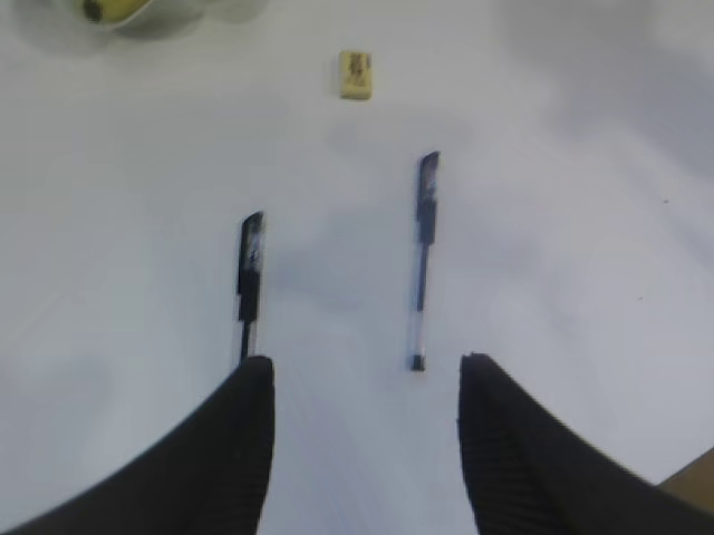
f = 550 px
(1) Camera-to-spot at pixel (494, 450) range?
Solution: Looks like 9.4 centimeters.
(2) Distance of the spot at pixel (586, 456) from the lens?
Solution: Roughly 7.9 centimeters from the viewpoint.
(3) How far is the spot at pixel (524, 445) located from the spot at pixel (31, 226)?
Solution: Approximately 32.5 centimeters.
(4) What's the z-distance of the spot at pixel (524, 445) from the camera?
Solution: Around 8.2 centimeters.
(5) Please verify whether the lens is less than 44 centimeters from the spot at pixel (318, 343). Write 1 for yes and 0 for no.
Solution: 1
(6) how far away is the spot at pixel (360, 274) from the spot at pixel (586, 456)
Solution: Approximately 27.5 centimeters.
(7) Is the spot at pixel (684, 107) or is the spot at pixel (31, 226) the farther one from the camera?
Solution: The spot at pixel (684, 107) sits farther back.
